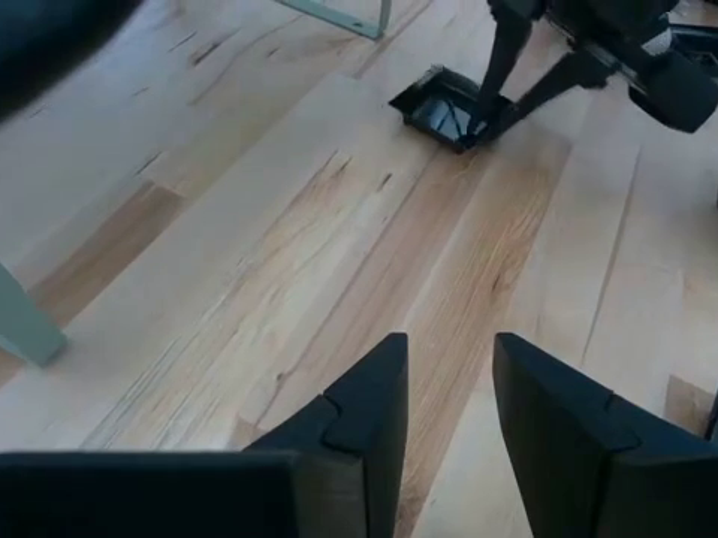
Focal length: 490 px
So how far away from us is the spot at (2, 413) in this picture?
Looks like 21 centimetres.
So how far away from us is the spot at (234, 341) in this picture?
Looks like 23 centimetres.
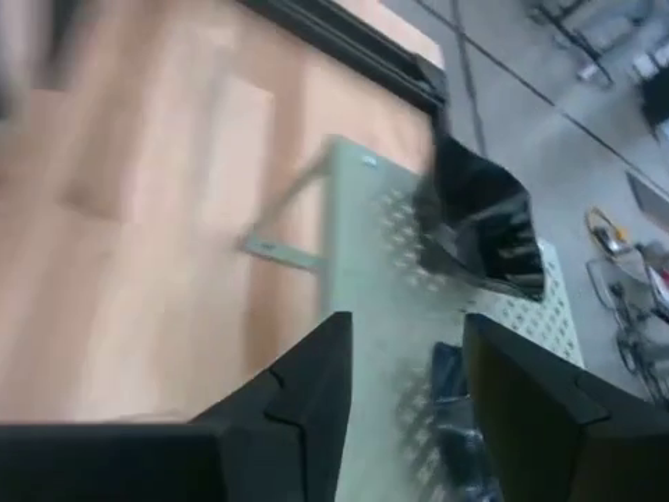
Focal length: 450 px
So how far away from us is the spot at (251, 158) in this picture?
Looks like 39 centimetres.
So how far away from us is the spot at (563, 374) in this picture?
Looks like 7 centimetres.
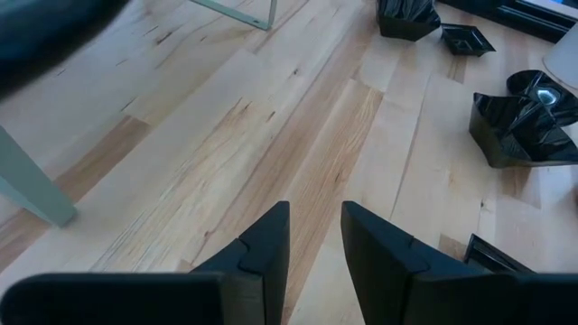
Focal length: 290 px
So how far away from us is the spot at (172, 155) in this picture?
Looks like 25 centimetres.
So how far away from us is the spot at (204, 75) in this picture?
Looks like 31 centimetres.
